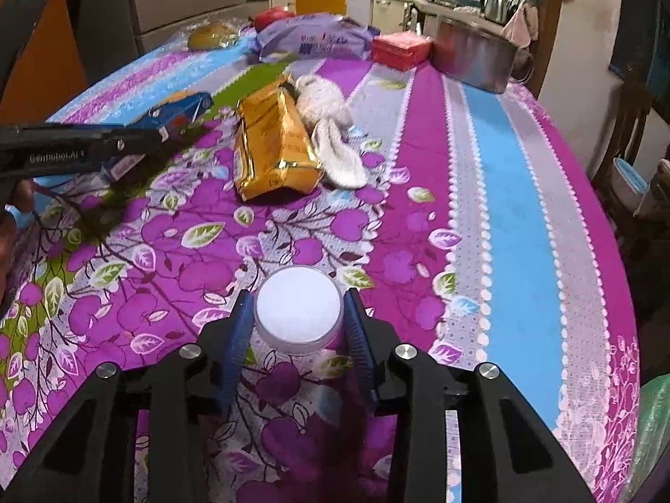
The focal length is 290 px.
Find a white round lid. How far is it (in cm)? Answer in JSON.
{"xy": [297, 308], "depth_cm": 11.5}
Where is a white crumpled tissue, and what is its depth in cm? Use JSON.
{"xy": [331, 128], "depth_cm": 19.6}
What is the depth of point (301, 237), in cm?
16.0
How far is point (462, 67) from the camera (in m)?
0.33
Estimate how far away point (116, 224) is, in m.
0.17
